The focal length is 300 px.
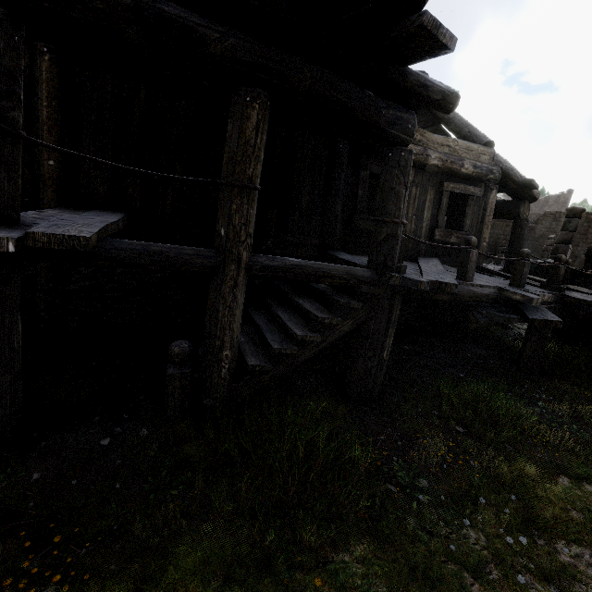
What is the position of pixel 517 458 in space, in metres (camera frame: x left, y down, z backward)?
(-2.88, 2.11, -3.84)

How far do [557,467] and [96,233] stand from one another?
6313mm

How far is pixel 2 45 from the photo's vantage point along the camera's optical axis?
2.47 meters

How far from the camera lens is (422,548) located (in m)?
2.64

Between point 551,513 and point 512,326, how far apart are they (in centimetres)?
838

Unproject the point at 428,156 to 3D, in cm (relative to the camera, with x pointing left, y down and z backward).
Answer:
(-307, -322, -686)

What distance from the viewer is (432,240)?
7625mm

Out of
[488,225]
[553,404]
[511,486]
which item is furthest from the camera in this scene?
[488,225]

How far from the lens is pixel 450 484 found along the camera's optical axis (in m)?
3.48

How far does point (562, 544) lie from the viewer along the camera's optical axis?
2803 mm

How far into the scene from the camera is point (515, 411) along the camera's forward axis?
185 inches

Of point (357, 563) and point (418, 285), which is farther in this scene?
point (418, 285)

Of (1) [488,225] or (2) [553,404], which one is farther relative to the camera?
(1) [488,225]

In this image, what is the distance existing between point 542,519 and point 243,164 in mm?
4783

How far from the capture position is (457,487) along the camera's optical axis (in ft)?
11.3

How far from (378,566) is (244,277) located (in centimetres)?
304

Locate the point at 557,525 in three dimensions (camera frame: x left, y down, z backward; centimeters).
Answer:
(-260, 228, -294)

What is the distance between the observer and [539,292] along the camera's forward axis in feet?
18.5

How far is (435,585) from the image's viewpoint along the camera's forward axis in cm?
230

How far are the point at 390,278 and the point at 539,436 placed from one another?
11.4ft

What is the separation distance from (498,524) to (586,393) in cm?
502

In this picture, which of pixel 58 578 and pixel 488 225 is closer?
pixel 58 578

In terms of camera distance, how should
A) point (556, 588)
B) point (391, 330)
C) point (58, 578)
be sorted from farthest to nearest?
point (391, 330) → point (556, 588) → point (58, 578)
